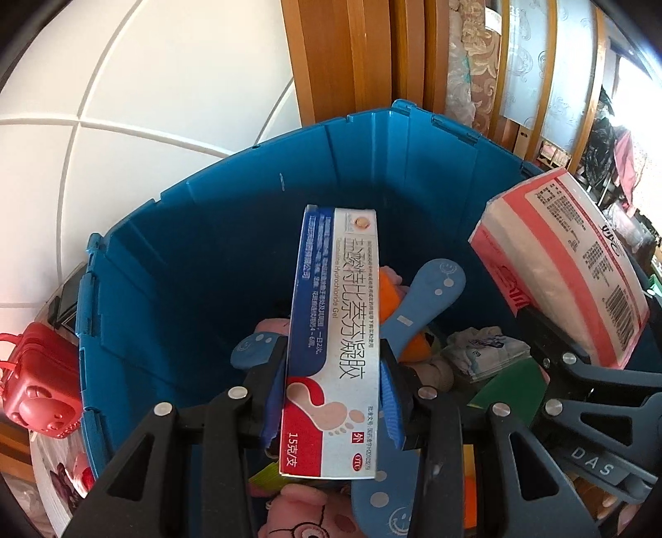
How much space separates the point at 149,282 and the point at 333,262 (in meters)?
0.232

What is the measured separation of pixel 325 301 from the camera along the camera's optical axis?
111 millimetres

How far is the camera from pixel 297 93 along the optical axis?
0.430 metres

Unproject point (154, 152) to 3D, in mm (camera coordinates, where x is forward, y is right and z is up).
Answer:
(368, -348, 252)

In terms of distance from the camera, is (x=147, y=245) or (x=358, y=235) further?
(x=147, y=245)

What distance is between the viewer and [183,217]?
0.752 feet

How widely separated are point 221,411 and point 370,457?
0.060m

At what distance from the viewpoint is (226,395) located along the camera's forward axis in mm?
73

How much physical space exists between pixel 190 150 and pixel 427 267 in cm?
49.9

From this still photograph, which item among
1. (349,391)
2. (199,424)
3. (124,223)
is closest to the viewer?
(199,424)

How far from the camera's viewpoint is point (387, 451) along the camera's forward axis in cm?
12.8

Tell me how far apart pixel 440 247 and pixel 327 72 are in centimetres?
40.8

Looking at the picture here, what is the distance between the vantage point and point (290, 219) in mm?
306

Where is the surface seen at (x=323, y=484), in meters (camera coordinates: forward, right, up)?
(0.132, -0.004, -0.139)

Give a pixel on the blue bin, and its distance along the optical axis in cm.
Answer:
(206, 231), 25.4 cm

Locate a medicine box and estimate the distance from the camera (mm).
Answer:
(331, 343), 103 mm

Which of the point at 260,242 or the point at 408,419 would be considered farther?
the point at 260,242

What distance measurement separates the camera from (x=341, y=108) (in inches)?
18.54

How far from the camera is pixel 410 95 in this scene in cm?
50.4
